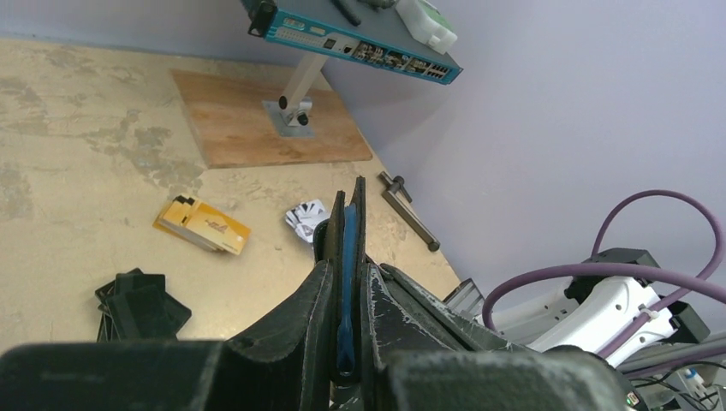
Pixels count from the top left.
What is the distance between the camera and the point at (x=570, y=65) in inches? Return JSON.

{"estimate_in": 28.0}

Distance from camera to the point at (x=391, y=271) minus distance to the point at (x=299, y=320): what is it in inches? Return JSON.

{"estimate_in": 3.9}

Find the depth of the point at (x=447, y=104). Report lengths in inches. Return JSON.

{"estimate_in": 34.6}

Would you say the point at (x=130, y=27) lies more than 60 inches from where the camera is? Return JSON.

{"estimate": false}

How far off is the point at (x=216, y=246) from whoever took this picture in inches? Return JSON.

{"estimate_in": 21.4}

What is the distance between the camera and the point at (x=647, y=301) in inches? Return JSON.

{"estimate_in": 14.0}

